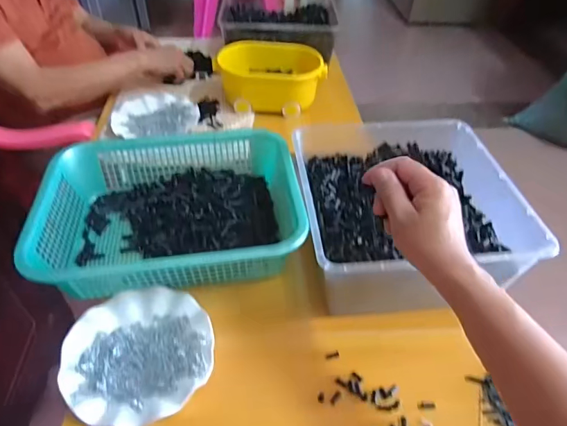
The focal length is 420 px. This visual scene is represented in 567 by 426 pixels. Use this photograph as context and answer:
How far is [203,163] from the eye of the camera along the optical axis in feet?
2.512

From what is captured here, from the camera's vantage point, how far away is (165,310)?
577mm

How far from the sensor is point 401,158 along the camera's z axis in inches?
16.27

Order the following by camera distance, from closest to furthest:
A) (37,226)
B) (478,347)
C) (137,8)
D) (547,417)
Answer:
(547,417) → (478,347) → (37,226) → (137,8)

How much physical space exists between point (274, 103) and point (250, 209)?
0.342m

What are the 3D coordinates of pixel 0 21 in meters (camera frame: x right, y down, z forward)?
(-0.573, -0.388, 0.843)

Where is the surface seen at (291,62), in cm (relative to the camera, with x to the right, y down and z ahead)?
(1.9, -35.1, 97.5)

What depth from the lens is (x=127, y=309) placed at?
57.7 centimetres

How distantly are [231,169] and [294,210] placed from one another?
20.6 cm

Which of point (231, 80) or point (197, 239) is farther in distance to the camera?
point (231, 80)

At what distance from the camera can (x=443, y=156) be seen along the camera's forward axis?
0.712 m

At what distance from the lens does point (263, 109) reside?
960 millimetres

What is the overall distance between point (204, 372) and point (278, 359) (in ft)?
0.329

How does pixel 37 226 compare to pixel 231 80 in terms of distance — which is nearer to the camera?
pixel 37 226

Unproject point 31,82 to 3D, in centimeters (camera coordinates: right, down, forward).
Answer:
(-52.7, -27.3, 87.1)

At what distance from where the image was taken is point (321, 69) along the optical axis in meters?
0.920

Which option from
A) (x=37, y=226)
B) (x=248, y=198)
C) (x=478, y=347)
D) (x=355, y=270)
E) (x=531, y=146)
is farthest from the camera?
(x=531, y=146)

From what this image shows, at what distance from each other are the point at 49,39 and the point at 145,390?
85.8 centimetres

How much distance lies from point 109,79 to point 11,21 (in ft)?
0.703

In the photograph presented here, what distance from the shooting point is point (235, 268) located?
1.922 feet

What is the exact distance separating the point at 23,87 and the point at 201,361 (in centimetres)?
71.3

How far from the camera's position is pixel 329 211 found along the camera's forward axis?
0.639 metres

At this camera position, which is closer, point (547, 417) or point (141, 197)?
point (547, 417)
